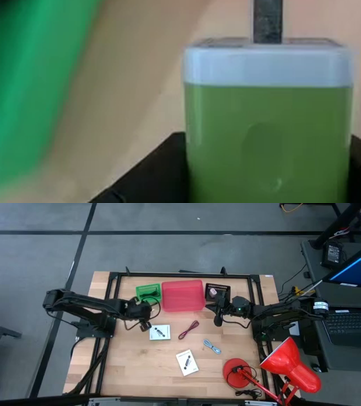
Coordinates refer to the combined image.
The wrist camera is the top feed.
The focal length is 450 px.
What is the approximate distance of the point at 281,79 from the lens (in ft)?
0.27

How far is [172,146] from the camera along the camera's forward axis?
3.77 inches

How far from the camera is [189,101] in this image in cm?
8.9

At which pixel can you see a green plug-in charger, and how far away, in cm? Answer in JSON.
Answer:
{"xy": [266, 156], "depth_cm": 8.6}

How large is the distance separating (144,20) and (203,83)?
5.78 inches

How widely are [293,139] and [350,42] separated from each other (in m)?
0.14

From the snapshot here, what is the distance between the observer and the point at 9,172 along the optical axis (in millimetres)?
193

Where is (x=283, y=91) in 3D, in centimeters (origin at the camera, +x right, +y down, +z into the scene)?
(1.9, -0.2, 8.3)

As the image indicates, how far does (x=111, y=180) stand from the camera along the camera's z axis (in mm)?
220

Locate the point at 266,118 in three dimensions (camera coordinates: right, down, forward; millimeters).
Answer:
(16, 3, 85)

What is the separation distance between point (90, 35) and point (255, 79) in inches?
6.35

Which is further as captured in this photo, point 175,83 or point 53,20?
point 175,83

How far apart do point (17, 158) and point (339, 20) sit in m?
0.15

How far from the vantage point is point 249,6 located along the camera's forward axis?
0.21m

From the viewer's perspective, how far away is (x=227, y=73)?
0.09m

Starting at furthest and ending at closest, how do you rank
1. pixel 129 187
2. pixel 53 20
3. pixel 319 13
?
pixel 319 13 → pixel 53 20 → pixel 129 187

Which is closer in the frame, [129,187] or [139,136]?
[129,187]

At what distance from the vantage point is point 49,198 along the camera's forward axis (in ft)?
0.74
